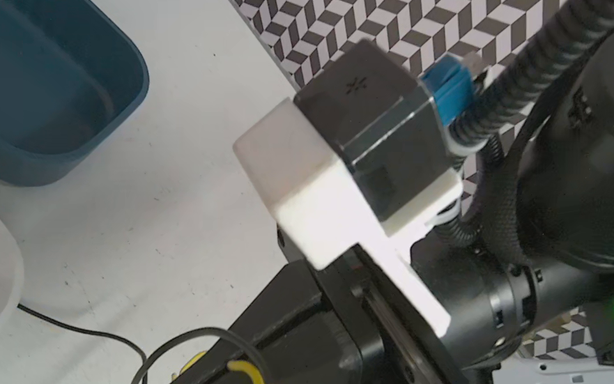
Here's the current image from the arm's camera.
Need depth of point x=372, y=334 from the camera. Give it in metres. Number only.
0.161

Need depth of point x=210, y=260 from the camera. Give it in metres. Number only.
0.491

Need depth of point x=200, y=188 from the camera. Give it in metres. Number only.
0.535

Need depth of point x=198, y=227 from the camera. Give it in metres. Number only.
0.503

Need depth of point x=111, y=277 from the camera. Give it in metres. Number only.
0.416

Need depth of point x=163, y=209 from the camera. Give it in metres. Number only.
0.487

